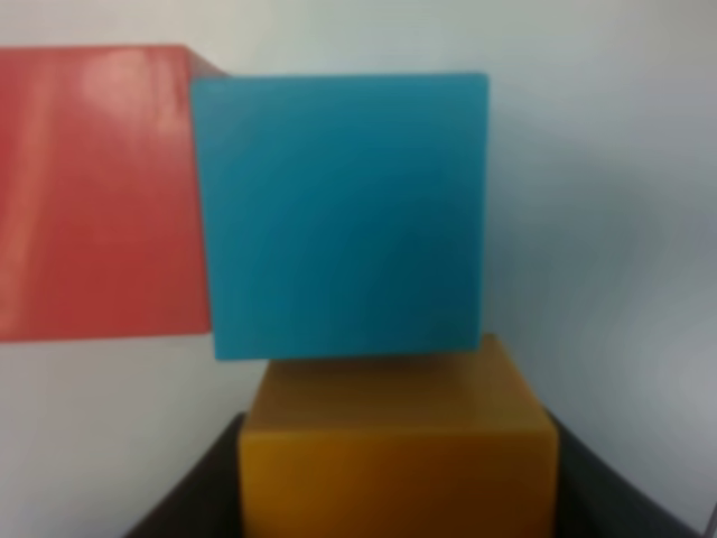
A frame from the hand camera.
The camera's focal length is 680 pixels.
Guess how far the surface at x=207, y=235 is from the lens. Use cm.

~9.0 centimetres

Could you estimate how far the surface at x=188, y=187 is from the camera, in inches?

~3.6 inches

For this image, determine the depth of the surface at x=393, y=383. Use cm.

~10.7 centimetres

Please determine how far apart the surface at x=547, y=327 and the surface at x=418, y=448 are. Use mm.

~61 millimetres

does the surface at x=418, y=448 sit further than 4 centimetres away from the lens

yes

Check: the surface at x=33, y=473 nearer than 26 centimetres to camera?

yes

